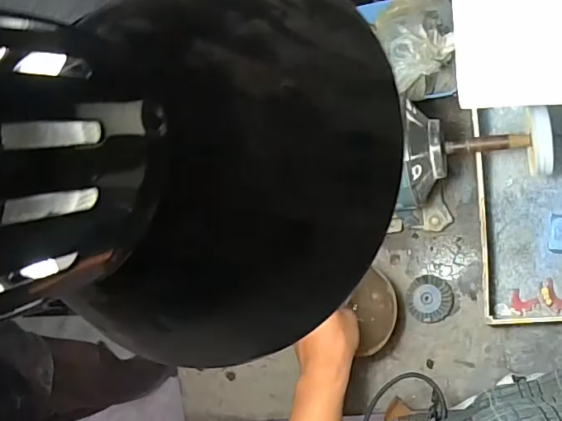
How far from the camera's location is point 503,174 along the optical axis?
0.647m

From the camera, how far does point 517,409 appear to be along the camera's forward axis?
370mm

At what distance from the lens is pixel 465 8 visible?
0.383 metres

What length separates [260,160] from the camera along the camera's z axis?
13.8 cm

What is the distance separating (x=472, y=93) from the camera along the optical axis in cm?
38.0

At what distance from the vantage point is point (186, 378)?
79.5 centimetres

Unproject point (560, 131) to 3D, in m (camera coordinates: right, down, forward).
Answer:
(0.369, -0.126, 0.620)

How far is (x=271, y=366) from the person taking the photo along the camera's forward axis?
0.744m

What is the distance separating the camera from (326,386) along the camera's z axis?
1.630 feet

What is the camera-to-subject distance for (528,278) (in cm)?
61.3

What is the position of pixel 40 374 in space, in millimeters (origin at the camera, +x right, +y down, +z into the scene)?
(-560, 312, 1009)
